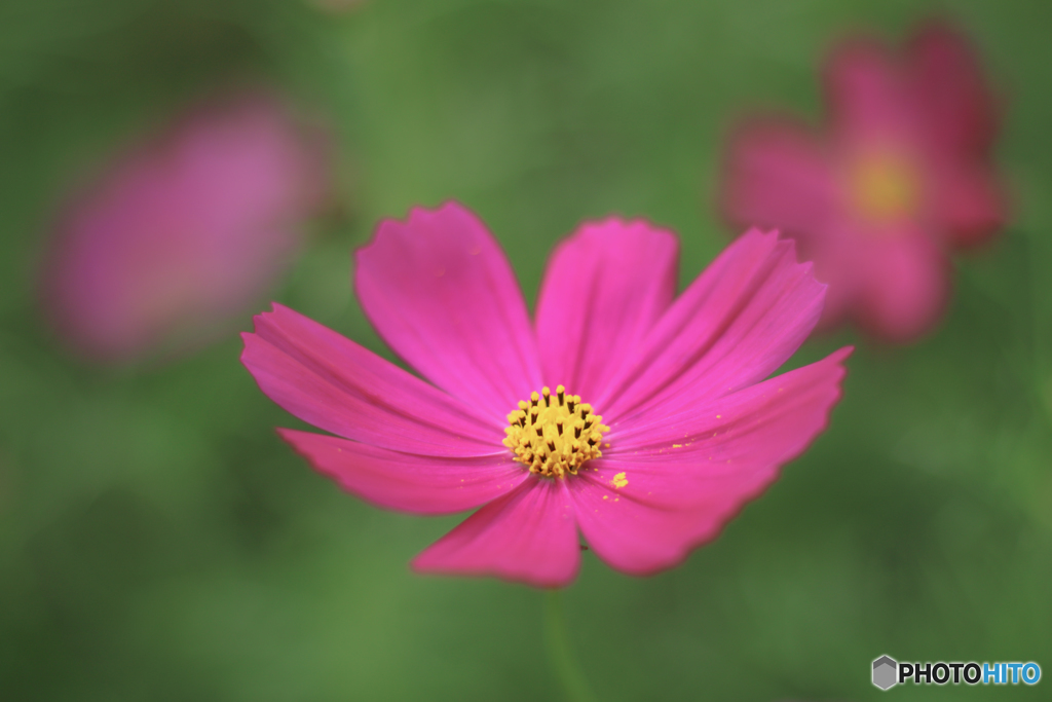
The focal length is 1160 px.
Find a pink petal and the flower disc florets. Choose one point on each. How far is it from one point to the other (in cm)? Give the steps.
Pink petal: at (699, 469), depth: about 13.0 cm
Flower disc florets: at (555, 433), depth: about 14.2 cm
Difference in the image plane: about 1.6 cm
Depth difference = 14.2 - 13.0 = 1.2 cm
Straight-line distance = sqrt(difference in the image plane^2 + depth difference^2) = sqrt(1.6^2 + 1.2^2) = 2.0 cm
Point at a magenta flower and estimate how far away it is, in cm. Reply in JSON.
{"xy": [604, 406], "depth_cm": 15.1}
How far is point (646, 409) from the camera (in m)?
0.147
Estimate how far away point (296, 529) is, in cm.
22.1
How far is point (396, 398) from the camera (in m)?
0.142
